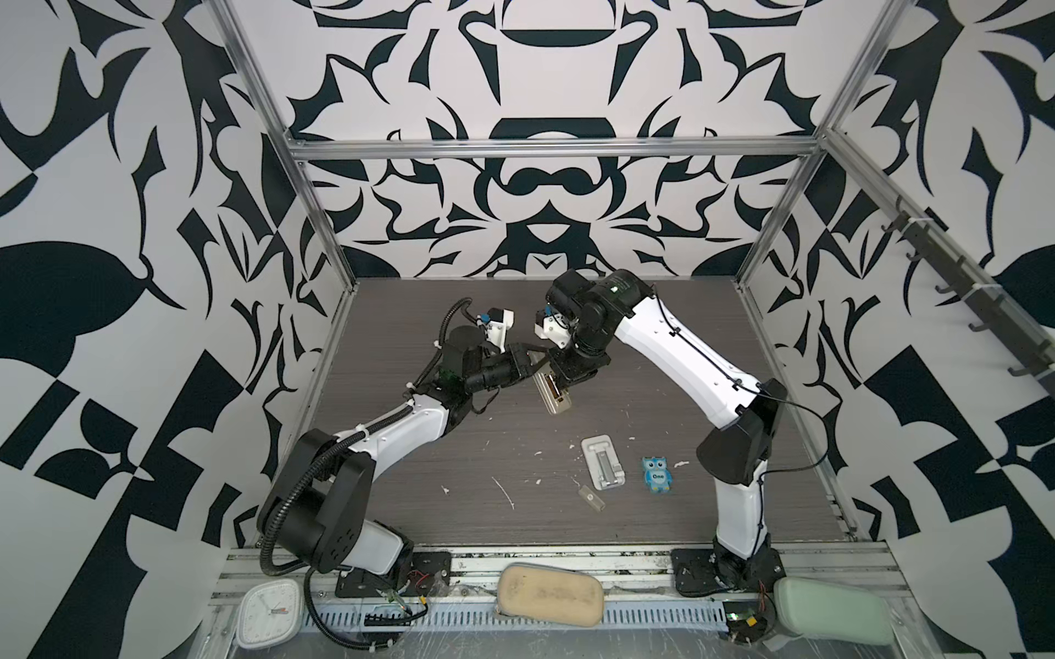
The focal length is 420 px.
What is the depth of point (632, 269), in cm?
125.4
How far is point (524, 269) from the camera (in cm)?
125.8
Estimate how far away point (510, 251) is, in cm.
119.9
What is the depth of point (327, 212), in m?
1.096
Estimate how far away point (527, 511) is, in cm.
83.1
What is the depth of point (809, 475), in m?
0.876
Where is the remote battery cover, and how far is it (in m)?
(586, 492), 0.844 m
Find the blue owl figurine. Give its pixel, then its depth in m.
(657, 475), 0.851 m
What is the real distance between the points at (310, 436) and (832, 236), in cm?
107.1
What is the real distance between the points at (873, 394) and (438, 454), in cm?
88.3
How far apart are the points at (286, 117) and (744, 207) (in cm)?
112.4
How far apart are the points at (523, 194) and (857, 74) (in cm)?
72.9
